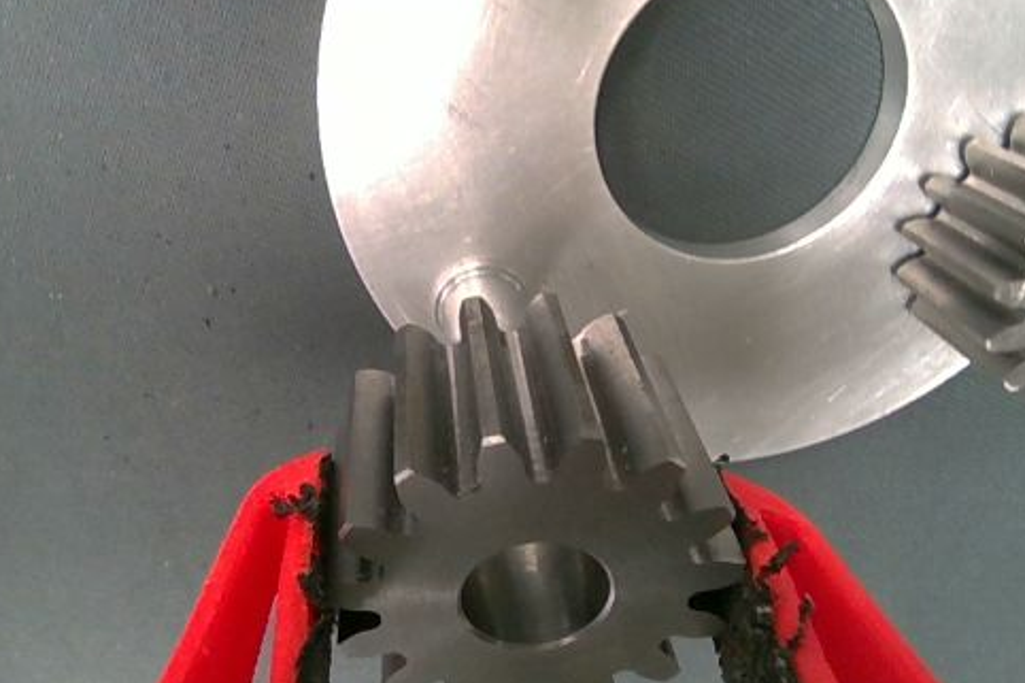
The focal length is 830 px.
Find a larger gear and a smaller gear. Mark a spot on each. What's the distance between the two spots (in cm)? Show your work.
Larger gear: at (534, 505), depth ≈ 7.7 cm
Smaller gear: at (1002, 277), depth ≈ 12.5 cm
Gap in the image plane ≈ 8.0 cm
Depth gap = 12.5 - 7.7 = 4.8 cm
Distance = √(gap in the image plane² + depth gap²) = √(8.0² + 4.8²) = 9.3 cm
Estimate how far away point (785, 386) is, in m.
0.157
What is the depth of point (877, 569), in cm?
18.6
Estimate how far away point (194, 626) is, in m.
0.069
